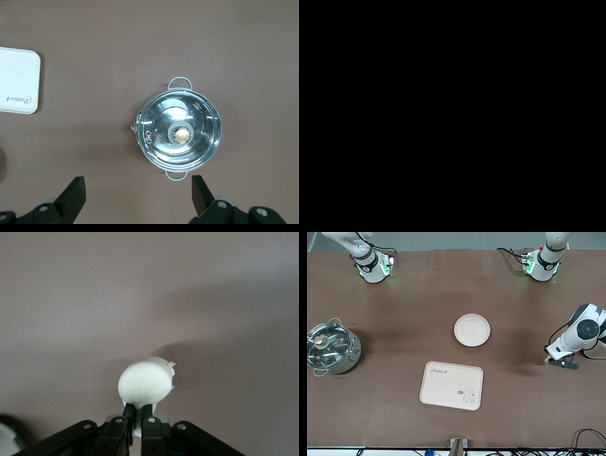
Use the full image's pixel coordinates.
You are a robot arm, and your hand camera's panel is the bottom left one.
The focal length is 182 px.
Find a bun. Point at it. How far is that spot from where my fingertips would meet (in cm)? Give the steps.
Where the fingertips would meet: at (139, 414), depth ≈ 16.4 cm
Bun: at (145, 383), depth ≈ 14.5 cm
Forward = object depth - fingertip depth = 14.5 - 16.4 = -1.9 cm
Right of the fingertips ≈ 0.6 cm
Down from the fingertips ≈ -3.3 cm
Straight-line distance = √(forward² + right² + down²) = √((-1.9)² + 0.6² + (-3.3)²) = 3.9 cm
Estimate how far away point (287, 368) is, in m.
0.207
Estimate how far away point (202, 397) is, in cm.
22.4
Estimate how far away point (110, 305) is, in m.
0.210
